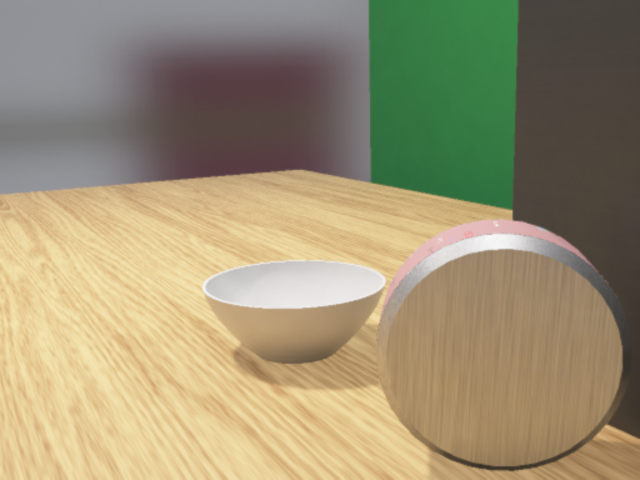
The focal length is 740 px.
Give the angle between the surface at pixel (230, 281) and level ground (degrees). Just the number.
70

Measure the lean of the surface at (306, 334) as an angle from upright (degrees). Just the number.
33

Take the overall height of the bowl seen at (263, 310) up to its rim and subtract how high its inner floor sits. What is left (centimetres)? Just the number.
3

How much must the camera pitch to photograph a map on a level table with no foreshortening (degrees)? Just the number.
78

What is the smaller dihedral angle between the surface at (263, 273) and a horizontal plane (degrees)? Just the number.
71

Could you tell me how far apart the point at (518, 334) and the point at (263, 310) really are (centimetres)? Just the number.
13

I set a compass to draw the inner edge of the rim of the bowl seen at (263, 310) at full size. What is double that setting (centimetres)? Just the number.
9

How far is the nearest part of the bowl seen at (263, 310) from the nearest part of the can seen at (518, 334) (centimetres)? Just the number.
5

